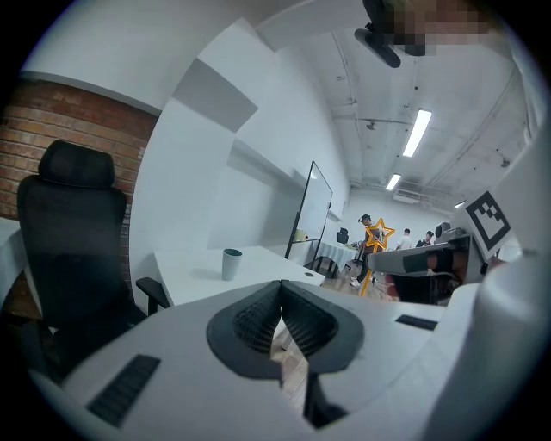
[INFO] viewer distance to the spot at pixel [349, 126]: 2.04 meters
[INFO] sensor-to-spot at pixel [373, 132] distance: 2.00 meters
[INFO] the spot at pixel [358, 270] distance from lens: 3.38 meters
